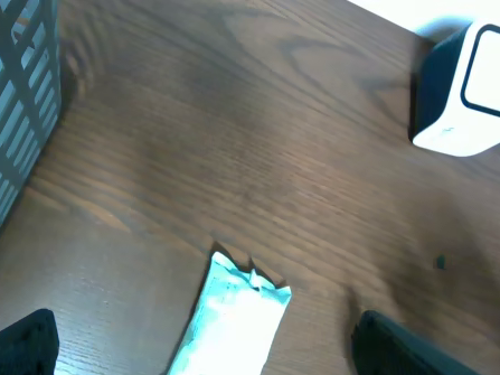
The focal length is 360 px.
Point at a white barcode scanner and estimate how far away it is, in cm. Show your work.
Pixel: (474, 67)
Edge pixels: (453, 155), (486, 23)
Size in the image = √((486 - 453)² + (155 - 23)²) = 136 px
Actual size ≈ 14.1 cm
Distance = focal length × actual size / size in the image = 360 × 14.1 / 136 = 37.3 cm
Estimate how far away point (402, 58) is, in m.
0.446
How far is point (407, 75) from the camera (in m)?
0.444
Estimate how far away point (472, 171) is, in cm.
44.1
